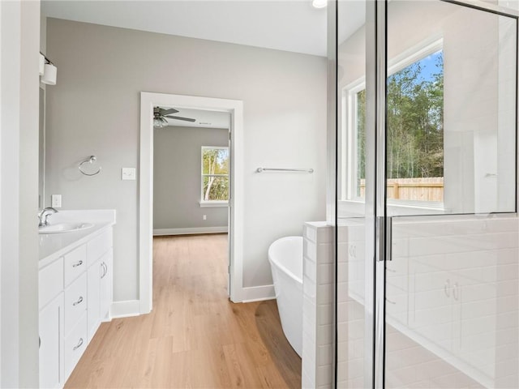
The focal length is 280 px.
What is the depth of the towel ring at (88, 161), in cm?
241.6
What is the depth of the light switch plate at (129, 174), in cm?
251.2
